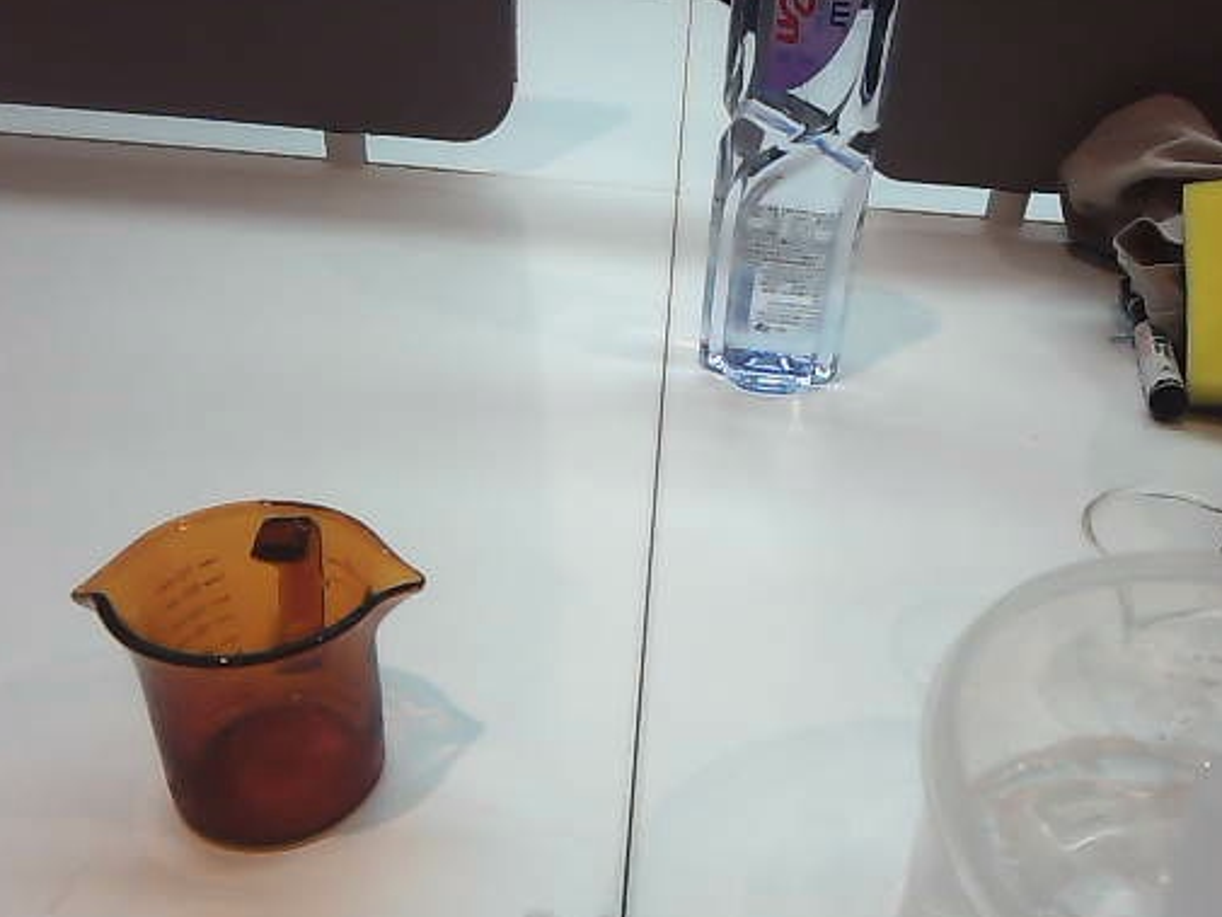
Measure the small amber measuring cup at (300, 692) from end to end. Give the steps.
Real size ≈ 7.8 cm
Edges: (210, 509), (355, 804)
Size in pixels = √((355 − 210)² + (804 − 509)²) = 329 px
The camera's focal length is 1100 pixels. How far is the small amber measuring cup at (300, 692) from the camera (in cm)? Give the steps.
Distance = focal length × real size / size in pixels = 1100 × 7.8 / 329 = 26.1 cm
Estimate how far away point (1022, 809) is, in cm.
26.1
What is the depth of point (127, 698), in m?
0.292
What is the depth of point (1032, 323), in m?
0.553
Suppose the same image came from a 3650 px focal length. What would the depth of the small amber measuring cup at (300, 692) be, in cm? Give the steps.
Distance = focal length × real size / size in pixels = 3650 × 7.8 / 329 = 86.5 cm
